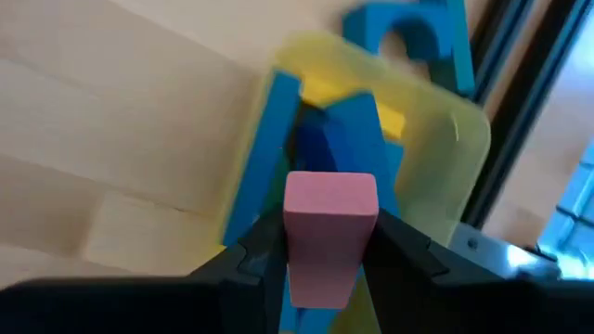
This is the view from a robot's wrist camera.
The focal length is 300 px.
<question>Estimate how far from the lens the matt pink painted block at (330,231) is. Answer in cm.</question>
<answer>Maybe 8.8 centimeters.</answer>
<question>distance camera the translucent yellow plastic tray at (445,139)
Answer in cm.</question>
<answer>Somewhere near 18.7 centimeters.</answer>
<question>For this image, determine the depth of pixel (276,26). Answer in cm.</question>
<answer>Roughly 18.2 centimeters from the viewpoint.</answer>
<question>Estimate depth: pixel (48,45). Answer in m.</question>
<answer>Estimated at 0.152 meters.</answer>
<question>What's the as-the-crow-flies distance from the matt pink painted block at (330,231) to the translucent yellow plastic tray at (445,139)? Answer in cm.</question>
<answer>They're about 13.4 centimeters apart.</answer>
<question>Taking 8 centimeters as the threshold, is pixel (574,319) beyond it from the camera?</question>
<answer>no</answer>
